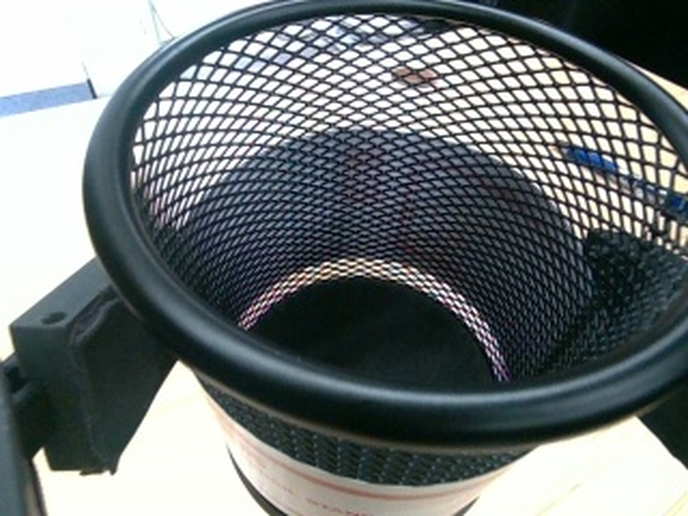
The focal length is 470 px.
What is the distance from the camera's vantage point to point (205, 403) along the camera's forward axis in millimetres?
227

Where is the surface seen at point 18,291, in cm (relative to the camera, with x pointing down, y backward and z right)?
(1.9, -27.0, -18.8)

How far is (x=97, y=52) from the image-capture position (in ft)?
6.141

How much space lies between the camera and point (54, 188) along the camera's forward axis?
0.335 m

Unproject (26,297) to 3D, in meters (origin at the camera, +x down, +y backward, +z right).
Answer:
(0.023, -0.267, -0.181)

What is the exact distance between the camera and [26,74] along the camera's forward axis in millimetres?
1499

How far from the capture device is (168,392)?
0.230 metres

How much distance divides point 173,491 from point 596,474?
0.188 meters

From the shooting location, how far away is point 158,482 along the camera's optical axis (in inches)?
7.94

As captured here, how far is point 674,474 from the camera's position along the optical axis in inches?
8.18

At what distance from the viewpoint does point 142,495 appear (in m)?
0.198

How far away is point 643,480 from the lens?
0.675 ft

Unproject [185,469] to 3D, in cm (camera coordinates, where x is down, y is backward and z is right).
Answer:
(9.4, -20.6, -7.0)

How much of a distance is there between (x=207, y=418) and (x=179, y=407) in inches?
0.60
